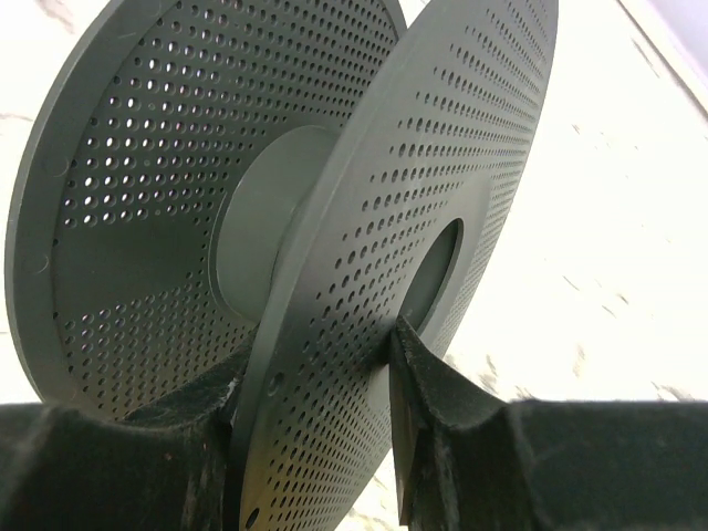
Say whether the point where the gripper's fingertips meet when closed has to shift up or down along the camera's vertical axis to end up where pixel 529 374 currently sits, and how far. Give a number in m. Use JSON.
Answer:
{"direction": "down", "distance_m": 0.088}

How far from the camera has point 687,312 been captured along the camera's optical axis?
0.47 meters

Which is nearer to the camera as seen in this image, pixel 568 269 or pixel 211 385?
pixel 211 385

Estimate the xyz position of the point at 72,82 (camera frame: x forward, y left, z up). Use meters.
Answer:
(0.113, 0.075, 0.049)

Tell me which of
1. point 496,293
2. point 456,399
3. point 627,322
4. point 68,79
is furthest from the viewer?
point 627,322

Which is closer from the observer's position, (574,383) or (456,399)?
(456,399)

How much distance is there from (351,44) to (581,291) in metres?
0.39

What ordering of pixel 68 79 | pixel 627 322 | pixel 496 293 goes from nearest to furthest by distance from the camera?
pixel 68 79, pixel 496 293, pixel 627 322

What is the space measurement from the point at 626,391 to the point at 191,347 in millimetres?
477

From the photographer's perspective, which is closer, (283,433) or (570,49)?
(283,433)

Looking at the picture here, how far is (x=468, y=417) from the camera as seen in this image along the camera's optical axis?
4.0cm

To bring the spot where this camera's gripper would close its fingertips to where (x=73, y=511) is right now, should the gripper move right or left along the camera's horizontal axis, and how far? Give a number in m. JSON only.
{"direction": "left", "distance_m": 0.020}

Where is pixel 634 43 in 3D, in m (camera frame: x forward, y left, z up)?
(0.454, -0.293, 0.238)

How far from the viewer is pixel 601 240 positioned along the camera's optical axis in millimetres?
451

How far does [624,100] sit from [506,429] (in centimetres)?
53.1

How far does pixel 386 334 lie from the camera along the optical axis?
11.1 centimetres

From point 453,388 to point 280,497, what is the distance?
48 mm

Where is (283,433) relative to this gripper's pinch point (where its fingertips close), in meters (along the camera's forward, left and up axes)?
(-0.069, 0.008, -0.011)

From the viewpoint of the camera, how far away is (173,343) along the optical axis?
0.14 metres

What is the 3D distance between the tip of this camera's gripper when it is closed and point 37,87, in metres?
0.37

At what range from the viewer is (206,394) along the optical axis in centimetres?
8.2

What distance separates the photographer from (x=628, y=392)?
461 mm

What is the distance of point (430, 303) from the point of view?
188 mm

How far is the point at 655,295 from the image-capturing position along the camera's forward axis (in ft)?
1.52

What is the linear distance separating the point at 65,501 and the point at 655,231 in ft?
1.81

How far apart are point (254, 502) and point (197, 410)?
0.03 m

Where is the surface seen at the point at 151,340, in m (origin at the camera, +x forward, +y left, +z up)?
(0.137, 0.065, -0.023)
